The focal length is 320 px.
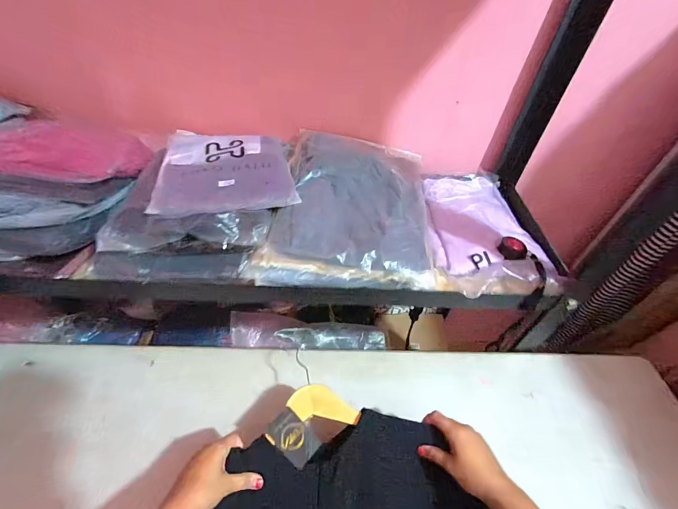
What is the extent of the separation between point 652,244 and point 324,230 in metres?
0.796

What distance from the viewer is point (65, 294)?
1.074 meters

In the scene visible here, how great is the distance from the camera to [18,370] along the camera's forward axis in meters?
0.673

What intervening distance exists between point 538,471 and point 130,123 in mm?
1188

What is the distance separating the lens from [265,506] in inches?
17.99

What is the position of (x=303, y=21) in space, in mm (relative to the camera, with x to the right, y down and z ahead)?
(-95, -620, 852)

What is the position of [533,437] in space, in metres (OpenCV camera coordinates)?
(0.385, 0.364, 0.635)

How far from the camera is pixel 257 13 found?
2.869 feet

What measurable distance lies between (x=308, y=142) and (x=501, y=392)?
0.692 m

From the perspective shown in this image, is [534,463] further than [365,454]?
Yes

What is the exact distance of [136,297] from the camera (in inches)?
45.74

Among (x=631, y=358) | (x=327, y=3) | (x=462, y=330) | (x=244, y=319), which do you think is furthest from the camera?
(x=462, y=330)

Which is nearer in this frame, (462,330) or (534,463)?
(534,463)

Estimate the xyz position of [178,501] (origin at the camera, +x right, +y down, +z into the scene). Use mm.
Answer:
(-194, 298, 386)

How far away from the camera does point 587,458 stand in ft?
1.851

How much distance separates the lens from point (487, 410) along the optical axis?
27.67 inches

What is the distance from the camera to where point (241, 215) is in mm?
584

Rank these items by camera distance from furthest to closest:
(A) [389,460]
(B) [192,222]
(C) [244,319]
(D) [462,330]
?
1. (D) [462,330]
2. (C) [244,319]
3. (B) [192,222]
4. (A) [389,460]

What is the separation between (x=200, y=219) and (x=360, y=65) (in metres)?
0.578

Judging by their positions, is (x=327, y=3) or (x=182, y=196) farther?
(x=327, y=3)

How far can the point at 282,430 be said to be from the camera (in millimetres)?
505

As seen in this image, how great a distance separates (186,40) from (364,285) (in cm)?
85.5

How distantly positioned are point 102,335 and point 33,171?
2.631 feet
